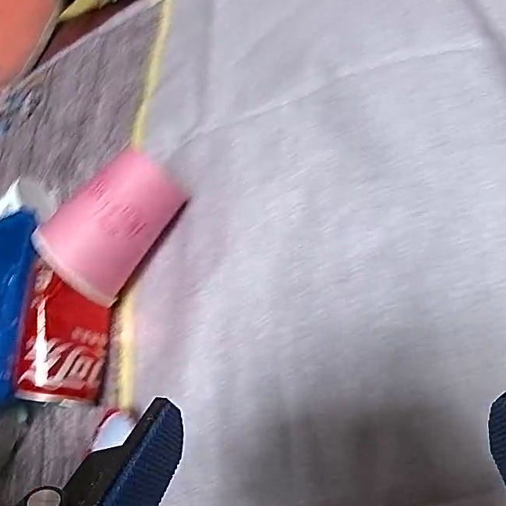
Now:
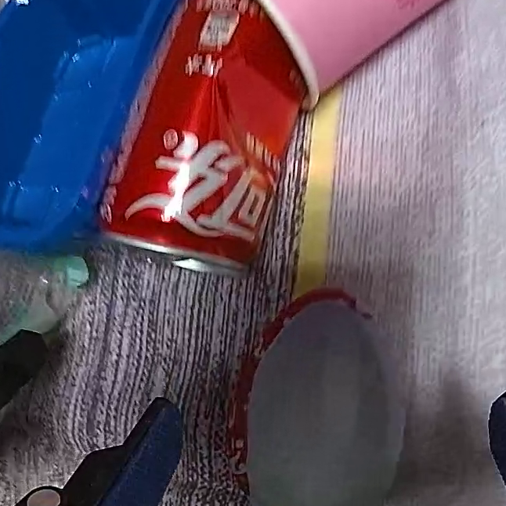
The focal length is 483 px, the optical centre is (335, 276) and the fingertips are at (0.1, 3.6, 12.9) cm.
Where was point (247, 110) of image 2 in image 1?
[70, 317]
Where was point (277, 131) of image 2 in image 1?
[98, 321]
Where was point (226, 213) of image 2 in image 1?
[61, 375]
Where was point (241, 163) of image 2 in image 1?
[69, 346]
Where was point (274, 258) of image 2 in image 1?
[108, 393]
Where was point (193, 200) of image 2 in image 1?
[45, 371]
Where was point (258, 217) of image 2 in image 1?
[85, 373]
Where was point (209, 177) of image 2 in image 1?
[49, 358]
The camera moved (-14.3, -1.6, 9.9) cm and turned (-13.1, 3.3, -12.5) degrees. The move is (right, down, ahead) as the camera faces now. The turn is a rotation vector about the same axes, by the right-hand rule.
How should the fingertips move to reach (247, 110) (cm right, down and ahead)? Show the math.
In image 1: (70, 317)
Lens distortion: too large to triangulate
Depth ≈ 14.7 cm
Right of the camera ≈ -2.8 cm
Down from the camera ≈ -5.3 cm
From the fingertips = (right, down, depth) - fingertips = (-2.8, -5.3, 14.7) - (0.1, 3.6, 12.9) = (-2.9, -8.9, 1.8) cm
Between the fingers? no
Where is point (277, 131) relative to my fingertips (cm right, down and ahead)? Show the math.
In image 1: (98, 321)
Lens distortion: too large to triangulate
Depth ≈ 16.7 cm
Right of the camera ≈ -2.1 cm
Down from the camera ≈ -5.2 cm
From the fingertips = (right, down, depth) - fingertips = (-2.1, -5.2, 16.7) - (0.1, 3.6, 12.9) = (-2.2, -8.8, 3.8) cm
Between the fingers? no
